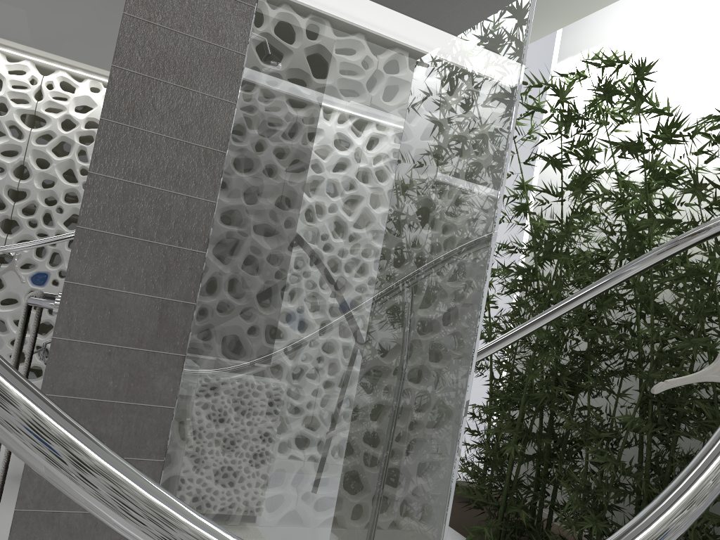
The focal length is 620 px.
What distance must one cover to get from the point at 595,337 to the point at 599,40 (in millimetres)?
3243

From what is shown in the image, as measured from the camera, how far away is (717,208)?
4.03m

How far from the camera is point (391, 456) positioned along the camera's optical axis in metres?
1.84

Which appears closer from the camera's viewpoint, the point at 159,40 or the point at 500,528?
the point at 159,40

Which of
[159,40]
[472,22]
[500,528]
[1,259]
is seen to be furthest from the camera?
[1,259]

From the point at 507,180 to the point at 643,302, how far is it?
6.55 meters

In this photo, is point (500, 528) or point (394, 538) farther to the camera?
point (500, 528)

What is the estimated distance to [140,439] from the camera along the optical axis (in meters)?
1.54

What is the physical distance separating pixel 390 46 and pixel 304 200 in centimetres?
54

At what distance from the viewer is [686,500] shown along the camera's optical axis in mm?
939

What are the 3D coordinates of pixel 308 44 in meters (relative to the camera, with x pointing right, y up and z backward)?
(-0.14, 0.62, -1.72)

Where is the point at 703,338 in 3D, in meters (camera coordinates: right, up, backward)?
(1.93, -0.38, -3.50)

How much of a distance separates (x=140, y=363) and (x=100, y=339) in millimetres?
113

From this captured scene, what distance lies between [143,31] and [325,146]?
0.54 meters

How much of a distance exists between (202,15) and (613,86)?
9.65ft

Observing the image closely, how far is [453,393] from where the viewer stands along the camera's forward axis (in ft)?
6.31

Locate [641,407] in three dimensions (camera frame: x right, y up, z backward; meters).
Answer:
(1.91, -0.93, -4.23)

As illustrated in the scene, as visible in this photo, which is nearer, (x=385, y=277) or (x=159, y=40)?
(x=159, y=40)

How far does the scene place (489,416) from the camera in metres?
5.62

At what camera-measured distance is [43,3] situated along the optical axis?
207 inches

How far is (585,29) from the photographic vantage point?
20.5ft

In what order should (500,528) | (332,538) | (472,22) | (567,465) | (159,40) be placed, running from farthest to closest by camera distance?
(567,465) > (500,528) > (472,22) > (332,538) > (159,40)

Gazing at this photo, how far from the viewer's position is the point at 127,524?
24.7 inches
